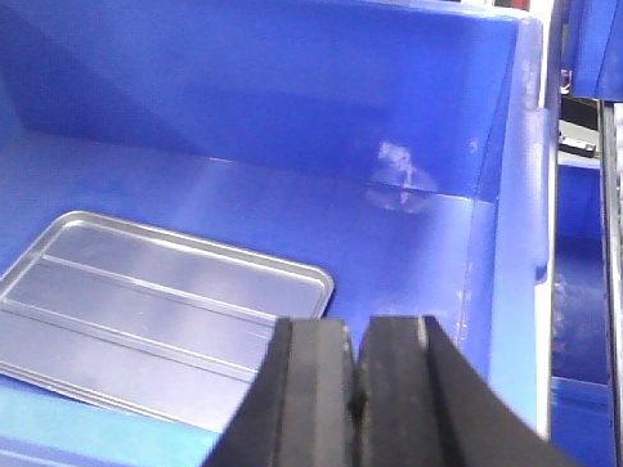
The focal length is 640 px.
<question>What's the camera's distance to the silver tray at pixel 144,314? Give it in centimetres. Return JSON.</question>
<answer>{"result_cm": 47.8}</answer>
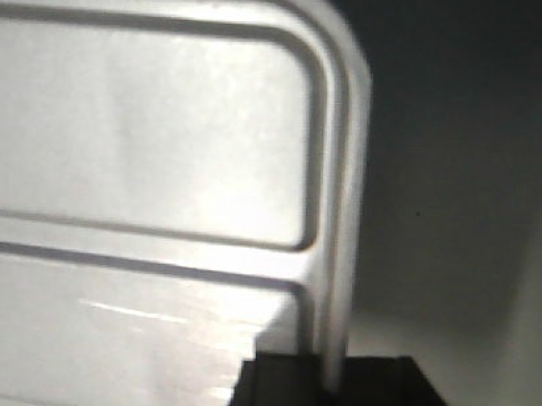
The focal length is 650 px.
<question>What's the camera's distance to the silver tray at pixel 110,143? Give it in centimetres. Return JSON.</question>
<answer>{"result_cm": 11.7}</answer>
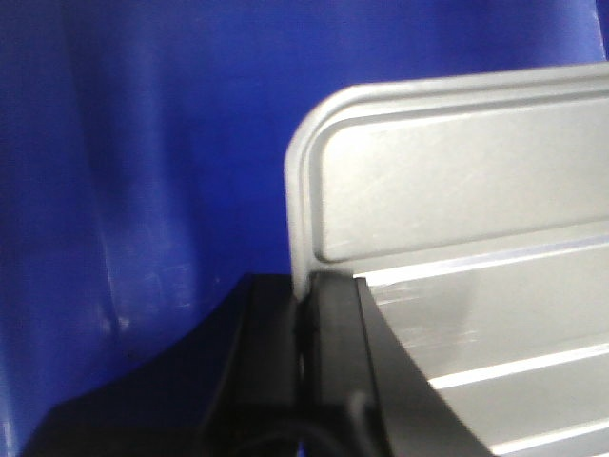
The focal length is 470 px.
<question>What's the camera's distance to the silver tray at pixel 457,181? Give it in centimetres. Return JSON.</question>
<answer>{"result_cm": 12.9}</answer>
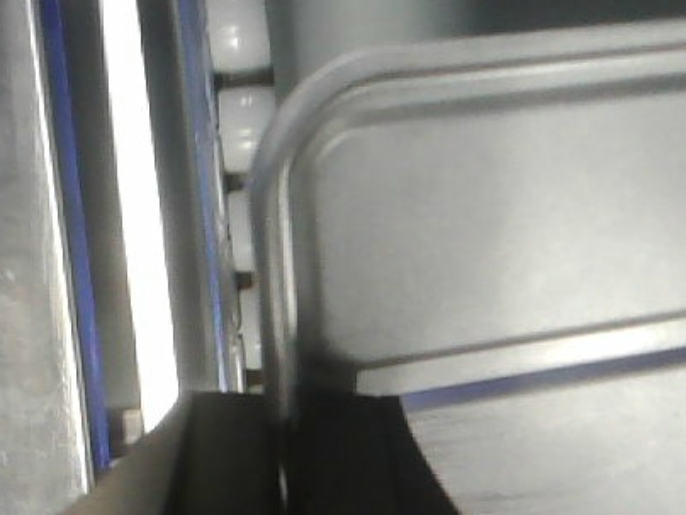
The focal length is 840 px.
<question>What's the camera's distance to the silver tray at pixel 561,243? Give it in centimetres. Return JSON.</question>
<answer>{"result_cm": 13.9}</answer>
